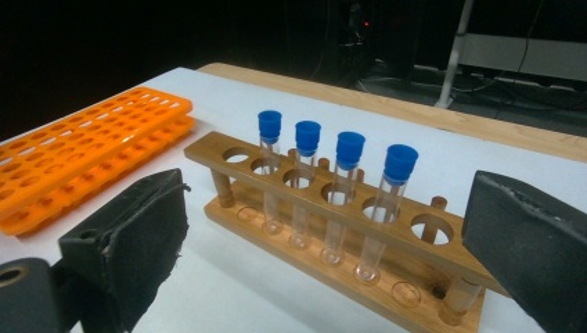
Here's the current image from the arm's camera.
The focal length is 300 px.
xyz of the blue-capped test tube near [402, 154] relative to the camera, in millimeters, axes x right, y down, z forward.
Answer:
[59, -6, 161]
